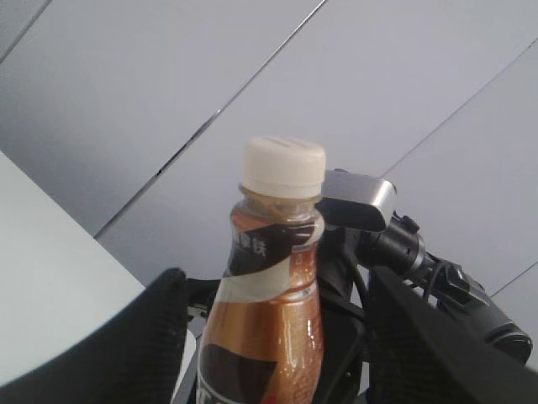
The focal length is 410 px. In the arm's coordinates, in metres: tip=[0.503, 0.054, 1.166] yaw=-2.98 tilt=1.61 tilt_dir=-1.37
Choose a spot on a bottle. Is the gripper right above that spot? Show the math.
Bottle: at (272, 303)
Going straight down, the gripper lands: below the image
Error right in the image ≈ 0.012 m
Error up in the image ≈ 0.023 m
Image right, in the arm's axes = (cos(yaw), sin(yaw)) = (cos(-2.98), sin(-2.98)) = (-0.987, -0.161)
Image up, in the arm's axes = (-sin(yaw), cos(yaw)) = (0.161, -0.987)
Move = error right × image right + error up × image up = 0.012 × (-0.987, -0.161) + 0.023 × (0.161, -0.987) = (-0.008, -0.025) m
Goal = tip + move = (0.503, 0.054) + (-0.008, -0.025) = (0.495, 0.029) m
Distance to move = √((-0.008)² + (-0.025)²) = 0.026 m
Lined up (within 0.02 m)? 0.026 ≥ 0.02, so no
